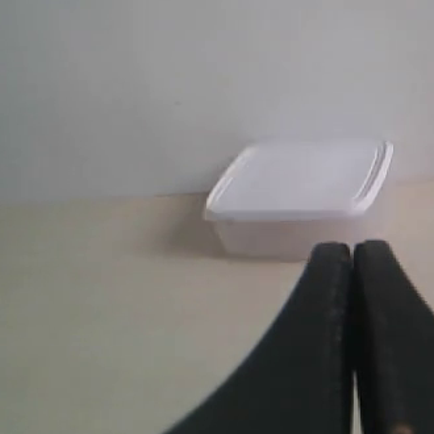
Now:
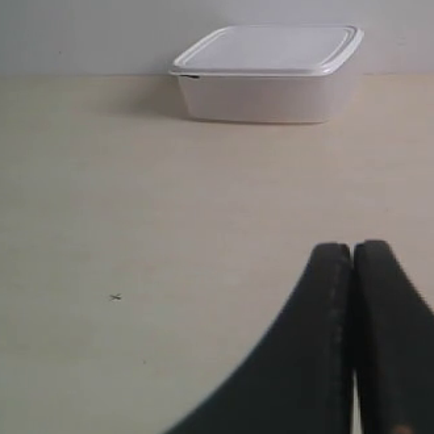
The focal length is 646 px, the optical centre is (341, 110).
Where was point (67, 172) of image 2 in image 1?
[112, 338]
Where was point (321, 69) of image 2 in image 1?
[355, 206]
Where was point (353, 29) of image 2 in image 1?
[382, 144]
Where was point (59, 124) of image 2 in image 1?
[98, 270]
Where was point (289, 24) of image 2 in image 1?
[316, 140]
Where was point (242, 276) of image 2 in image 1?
out of view
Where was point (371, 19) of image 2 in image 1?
[398, 131]
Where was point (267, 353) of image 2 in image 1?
on the gripper
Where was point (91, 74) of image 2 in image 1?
[122, 198]
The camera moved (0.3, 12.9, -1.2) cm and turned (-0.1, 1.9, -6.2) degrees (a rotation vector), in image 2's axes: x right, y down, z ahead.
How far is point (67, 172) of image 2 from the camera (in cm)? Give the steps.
Match in image 1: (112, 338)
Lens distortion: small
Corrected for the turn = (112, 338) rotated by (0.1, -1.9, 6.2) degrees = (64, 312)
Parallax in y = 312 - 172 = 140 px
Pixels from centre = 312 - 110 = 202 px
Depth = (focal length · move down - pixels from centre · move ahead) / parallax = (646 · 12.9 - 202 · (-1.2)) / 140 = (8333.4 - (-242.4)) / 140 = 8575.8 / 140 = 61.3 cm
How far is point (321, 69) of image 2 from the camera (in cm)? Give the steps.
Match in image 1: (355, 206)
Lens distortion: small
Corrected for the turn = (355, 206) rotated by (0.1, -1.9, 6.2) degrees = (323, 205)
Parallax in y = 205 - 69 = 136 px
Pixels from centre = 205 - 110 = 95 px
Depth = (focal length · move down - pixels from centre · move ahead) / parallax = (646 · 12.9 - 95 · (-1.2)) / 136 = (8333.4 - (-114)) / 136 = 8447.4 / 136 = 62.1 cm
